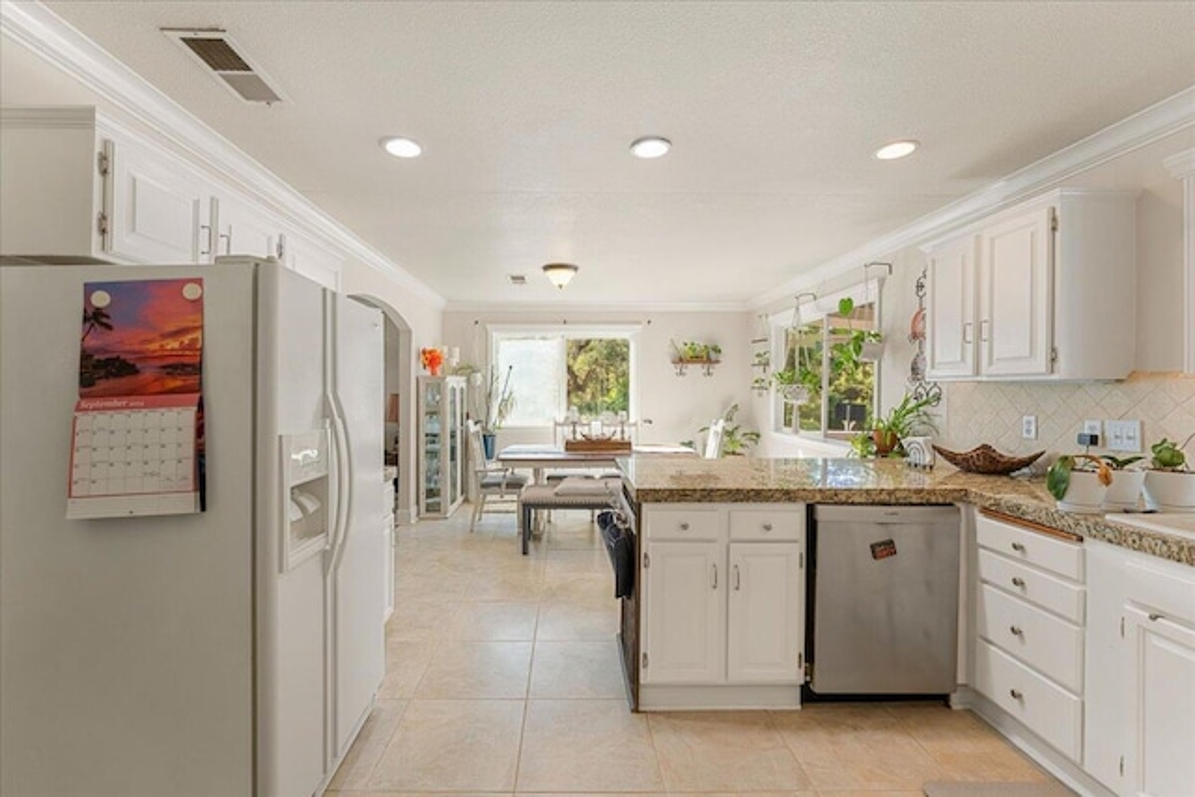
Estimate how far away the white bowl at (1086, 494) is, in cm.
202.0
